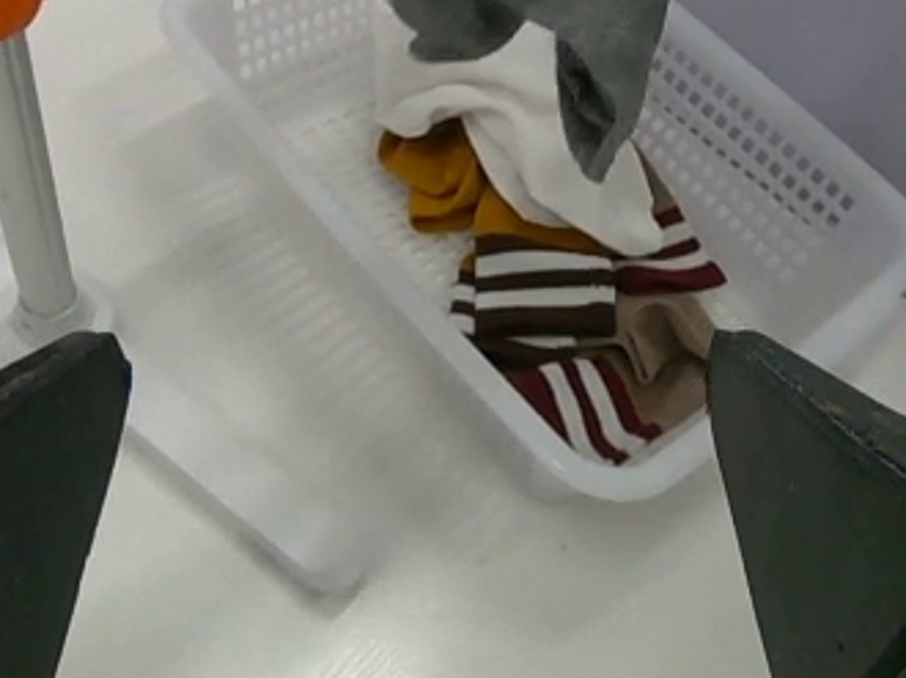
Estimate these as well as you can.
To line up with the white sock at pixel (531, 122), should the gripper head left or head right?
right
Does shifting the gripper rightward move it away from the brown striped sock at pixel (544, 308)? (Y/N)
N
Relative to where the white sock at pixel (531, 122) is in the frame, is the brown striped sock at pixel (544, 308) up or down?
down
